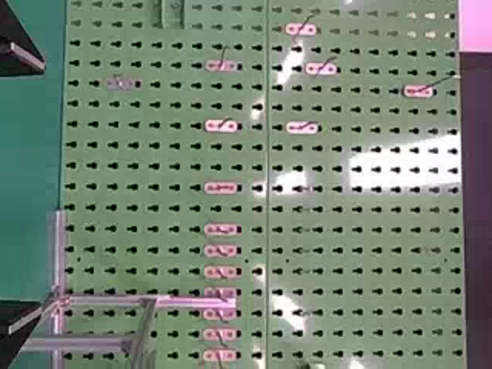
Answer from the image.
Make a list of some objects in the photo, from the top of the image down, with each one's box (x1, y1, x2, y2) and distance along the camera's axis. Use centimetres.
green metal pegboard: [62, 0, 466, 369]; 81.0 cm
metal frame: [22, 211, 237, 369]; 51.4 cm

